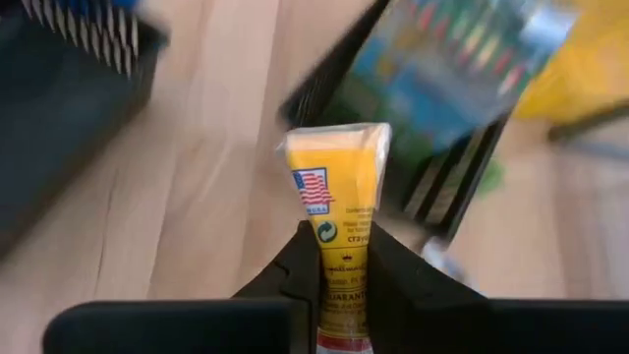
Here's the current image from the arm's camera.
Operator: Which lies at a shorter distance from the camera: the small yellow crayon box at column 339, row 198 or the point at column 193, row 100?
Robot: the small yellow crayon box at column 339, row 198
Operator: I'm wondering how far the small yellow crayon box at column 339, row 198 is from the point at column 71, row 263. Report lengths in cm.
Robot: 15.4 centimetres
Operator: Using depth, how far is the point at column 80, row 112 from the point at column 193, row 100 (cm)?
Robot: 6.1 centimetres
Operator: Given the point at column 71, row 263 and the point at column 337, row 255, return the one closer to the camera.
Robot: the point at column 337, row 255
Operator: Does the point at column 442, row 158 appear closer to the camera than the point at column 80, row 112 in this picture?
Robot: no
Operator: What depth does the camera see the point at column 240, row 208 at (cm)?
Robot: 19.2 centimetres
Operator: Along the viewing direction, how far away is the point at column 352, row 84 (cm)?
Robot: 18.2 centimetres
